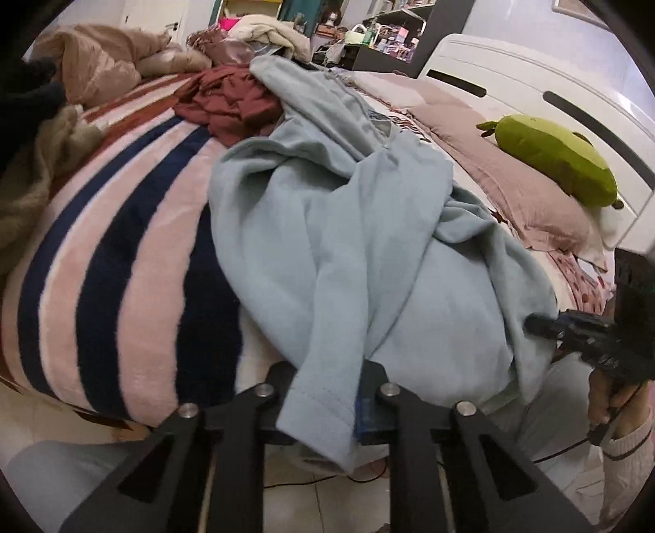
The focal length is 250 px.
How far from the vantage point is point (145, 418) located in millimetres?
89

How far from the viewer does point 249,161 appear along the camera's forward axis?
6.14 inches

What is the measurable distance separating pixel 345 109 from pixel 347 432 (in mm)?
272

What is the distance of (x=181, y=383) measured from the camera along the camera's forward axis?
0.099 metres

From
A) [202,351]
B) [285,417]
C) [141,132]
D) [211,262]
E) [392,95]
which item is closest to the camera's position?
[285,417]

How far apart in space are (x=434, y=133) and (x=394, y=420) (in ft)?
2.378

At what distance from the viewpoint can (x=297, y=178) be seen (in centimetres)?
16.6

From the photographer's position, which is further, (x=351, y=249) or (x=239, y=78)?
(x=239, y=78)

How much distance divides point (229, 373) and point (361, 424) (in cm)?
6.8

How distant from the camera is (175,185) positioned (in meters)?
0.168

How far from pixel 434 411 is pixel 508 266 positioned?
0.558ft

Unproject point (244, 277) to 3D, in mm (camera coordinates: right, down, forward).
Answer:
(-38, 0, 114)

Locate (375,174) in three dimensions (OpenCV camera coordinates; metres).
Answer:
(0.042, -0.086, 0.197)

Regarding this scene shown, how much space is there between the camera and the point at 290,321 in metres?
0.102

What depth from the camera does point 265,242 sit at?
128mm

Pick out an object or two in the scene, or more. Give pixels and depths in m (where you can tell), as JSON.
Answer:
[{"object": "light-blue garment", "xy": [369, 246]}, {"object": "bed", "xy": [123, 254], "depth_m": 0.117}]

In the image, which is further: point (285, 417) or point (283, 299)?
point (283, 299)

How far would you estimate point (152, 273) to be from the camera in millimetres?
118
